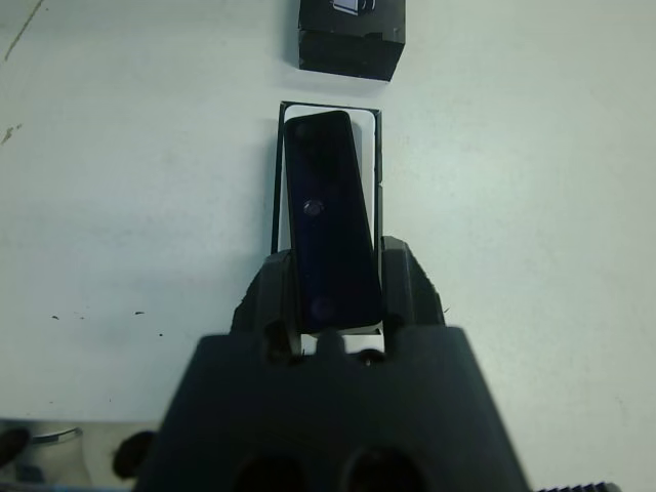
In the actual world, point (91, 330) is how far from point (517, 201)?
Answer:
The actual distance between point (91, 330) and point (517, 201) is close to 22.6cm.
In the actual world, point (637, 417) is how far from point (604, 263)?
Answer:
The actual distance between point (637, 417) and point (604, 263) is close to 8.3cm.
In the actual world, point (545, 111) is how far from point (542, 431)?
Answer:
The actual distance between point (545, 111) and point (542, 431) is close to 18.1cm.
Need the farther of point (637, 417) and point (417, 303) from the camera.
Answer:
Ranking point (637, 417) and point (417, 303) by depth, the farther comes out as point (637, 417).
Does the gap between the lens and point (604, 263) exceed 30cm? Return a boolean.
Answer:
False
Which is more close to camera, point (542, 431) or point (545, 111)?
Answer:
Checking point (542, 431) against point (545, 111), the one with less depth is point (542, 431).
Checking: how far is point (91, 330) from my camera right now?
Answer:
The estimated depth of point (91, 330) from the camera is 13.8cm.
